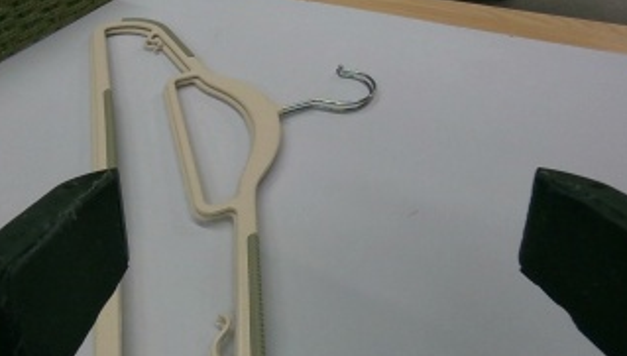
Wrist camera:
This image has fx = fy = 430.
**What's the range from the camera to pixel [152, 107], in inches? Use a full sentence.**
The distance between the lens and pixel [152, 107] is 12.9 in.

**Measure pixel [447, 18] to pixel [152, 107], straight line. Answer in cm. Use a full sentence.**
Pixel [447, 18] and pixel [152, 107] sit about 30.7 cm from each other.

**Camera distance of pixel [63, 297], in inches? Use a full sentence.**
The camera is separated from pixel [63, 297] by 2.7 in.

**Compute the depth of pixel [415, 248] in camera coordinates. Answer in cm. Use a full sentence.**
Pixel [415, 248] lies at roughly 23.2 cm from the camera.

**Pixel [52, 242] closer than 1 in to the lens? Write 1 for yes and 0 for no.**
0

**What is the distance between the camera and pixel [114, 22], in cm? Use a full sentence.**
Measured from the camera, pixel [114, 22] is 41.2 cm away.

